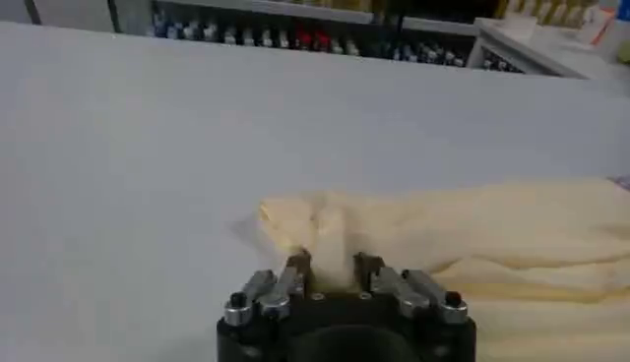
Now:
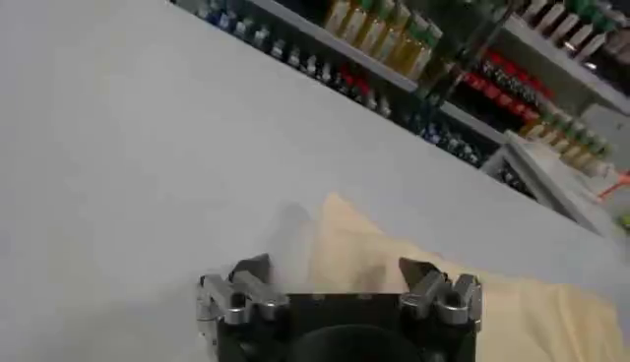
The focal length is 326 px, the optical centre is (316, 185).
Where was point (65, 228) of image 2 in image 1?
[38, 216]
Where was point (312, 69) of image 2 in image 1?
[268, 42]
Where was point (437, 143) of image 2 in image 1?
[416, 60]
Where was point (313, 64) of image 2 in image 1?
[268, 37]
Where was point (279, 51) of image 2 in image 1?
[231, 39]
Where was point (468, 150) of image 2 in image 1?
[450, 55]
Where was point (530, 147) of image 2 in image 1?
[503, 25]
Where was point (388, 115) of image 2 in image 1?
[357, 53]
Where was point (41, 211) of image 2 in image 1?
[18, 211]
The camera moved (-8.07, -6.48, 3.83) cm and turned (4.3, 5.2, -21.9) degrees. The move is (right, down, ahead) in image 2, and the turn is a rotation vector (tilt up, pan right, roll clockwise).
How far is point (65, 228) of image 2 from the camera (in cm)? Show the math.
In image 1: (38, 216)
Lens distortion: small
Without the rotation = (38, 216) rotated by (-4.3, -5.2, 21.9) degrees = (-11, 123)
Disparity in y = 123 − 228 = -105 px
Pixels from centre = 123 − 185 = -62 px
Depth = (focal length × move down − pixels from centre × move ahead) / disparity = (326 × (-6.48) − (-62) × 3.83) / (-105) = (-2112.48 − (-237.46)) / (-105) = -1875.02 / (-105) = 17.9 cm
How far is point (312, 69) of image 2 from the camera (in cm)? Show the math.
In image 1: (268, 42)
Lens distortion: small
Without the rotation = (268, 42) rotated by (-4.3, -5.2, 21.9) degrees = (292, 56)
Disparity in x = 292 − 312 = -20 px
Pixels from centre = 292 − 316 = -24 px
Depth = (focal length × move right − pixels from centre × move ahead) / disparity = (326 × (-8.07) − (-24) × 3.83) / (-20) = (-2630.82 − (-91.92)) / (-20) = -2538.9 / (-20) = 126.9 cm
